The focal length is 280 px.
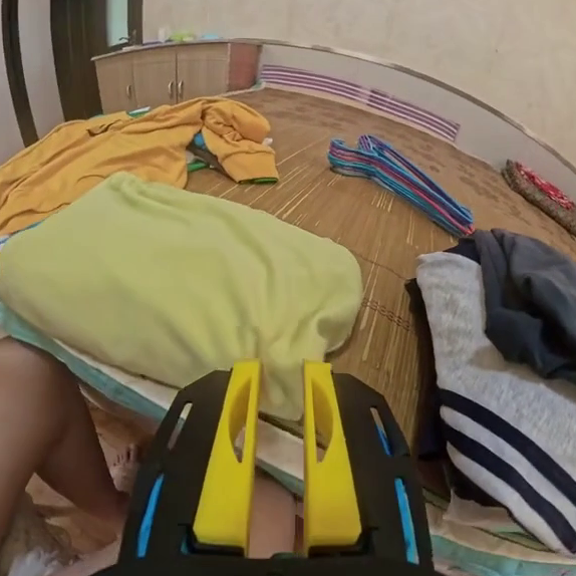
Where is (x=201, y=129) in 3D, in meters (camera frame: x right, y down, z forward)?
(-0.171, -0.340, 0.545)

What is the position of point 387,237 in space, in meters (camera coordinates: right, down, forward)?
(0.167, -0.091, 0.469)

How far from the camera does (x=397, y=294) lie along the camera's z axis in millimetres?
362

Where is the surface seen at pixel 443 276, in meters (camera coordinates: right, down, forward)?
(0.167, -0.020, 0.287)

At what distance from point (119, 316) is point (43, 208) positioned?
344 mm

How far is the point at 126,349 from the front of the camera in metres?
0.190

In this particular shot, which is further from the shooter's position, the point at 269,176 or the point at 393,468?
the point at 269,176

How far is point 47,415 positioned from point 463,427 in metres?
0.412

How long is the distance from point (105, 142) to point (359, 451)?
67.1 cm

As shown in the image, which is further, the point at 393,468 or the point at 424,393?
the point at 424,393

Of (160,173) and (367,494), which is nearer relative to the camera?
(367,494)

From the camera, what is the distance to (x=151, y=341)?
0.617 feet

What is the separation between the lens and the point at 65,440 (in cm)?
26.3

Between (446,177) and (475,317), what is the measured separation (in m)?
0.921

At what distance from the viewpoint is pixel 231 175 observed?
51.1 cm

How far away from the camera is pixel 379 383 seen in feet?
0.838

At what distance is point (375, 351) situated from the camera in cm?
28.3

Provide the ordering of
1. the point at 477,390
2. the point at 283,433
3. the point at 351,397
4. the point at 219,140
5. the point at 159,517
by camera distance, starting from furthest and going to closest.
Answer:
the point at 219,140 → the point at 283,433 → the point at 477,390 → the point at 351,397 → the point at 159,517

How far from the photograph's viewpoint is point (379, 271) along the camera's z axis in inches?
15.30

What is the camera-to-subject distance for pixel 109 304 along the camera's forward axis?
197mm

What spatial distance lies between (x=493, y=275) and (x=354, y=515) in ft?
0.829

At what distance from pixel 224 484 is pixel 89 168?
1.744 ft

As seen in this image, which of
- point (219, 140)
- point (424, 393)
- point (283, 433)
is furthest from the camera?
point (219, 140)
